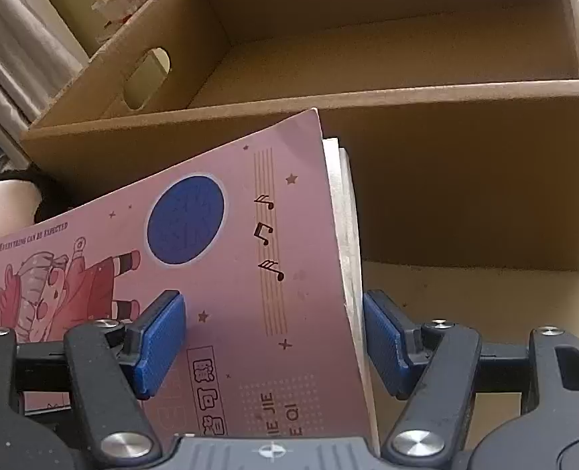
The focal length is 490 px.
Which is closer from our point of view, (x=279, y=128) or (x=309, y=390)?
(x=309, y=390)

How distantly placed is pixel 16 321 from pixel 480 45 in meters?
0.370

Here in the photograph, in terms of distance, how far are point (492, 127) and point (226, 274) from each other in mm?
110

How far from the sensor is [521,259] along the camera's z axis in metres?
0.232

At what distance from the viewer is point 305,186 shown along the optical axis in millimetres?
139

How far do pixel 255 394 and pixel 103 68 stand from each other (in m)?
0.344

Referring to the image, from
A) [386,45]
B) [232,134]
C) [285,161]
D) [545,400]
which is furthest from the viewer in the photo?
[386,45]

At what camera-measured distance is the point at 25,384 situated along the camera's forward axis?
3.35 inches

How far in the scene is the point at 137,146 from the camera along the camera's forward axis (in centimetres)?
26.7

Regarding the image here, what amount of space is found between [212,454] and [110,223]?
13.1 cm

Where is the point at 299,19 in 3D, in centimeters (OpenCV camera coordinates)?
(1.1, -21.6, 47.0)

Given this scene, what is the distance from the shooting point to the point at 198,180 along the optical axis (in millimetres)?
159

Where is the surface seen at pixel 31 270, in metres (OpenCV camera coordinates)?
(-0.108, 0.017, 0.190)

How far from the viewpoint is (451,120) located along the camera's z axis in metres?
0.177

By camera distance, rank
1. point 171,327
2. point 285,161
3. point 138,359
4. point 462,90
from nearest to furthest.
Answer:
point 138,359 < point 171,327 < point 285,161 < point 462,90

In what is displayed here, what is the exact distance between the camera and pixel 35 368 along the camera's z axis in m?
0.085

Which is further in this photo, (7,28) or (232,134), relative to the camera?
(7,28)

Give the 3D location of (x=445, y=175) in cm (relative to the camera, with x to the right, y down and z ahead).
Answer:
(6.6, -2.4, 20.2)

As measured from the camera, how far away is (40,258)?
0.189 metres

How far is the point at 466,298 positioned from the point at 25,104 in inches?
44.28

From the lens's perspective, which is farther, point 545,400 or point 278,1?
point 278,1

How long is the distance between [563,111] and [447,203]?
74 millimetres

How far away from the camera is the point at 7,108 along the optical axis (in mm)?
1014
